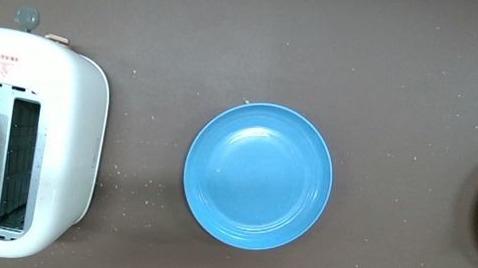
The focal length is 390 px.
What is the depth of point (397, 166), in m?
0.541
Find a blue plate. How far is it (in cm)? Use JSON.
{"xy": [258, 176], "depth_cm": 53.1}
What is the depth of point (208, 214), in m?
0.532
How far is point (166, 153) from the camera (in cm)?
52.9
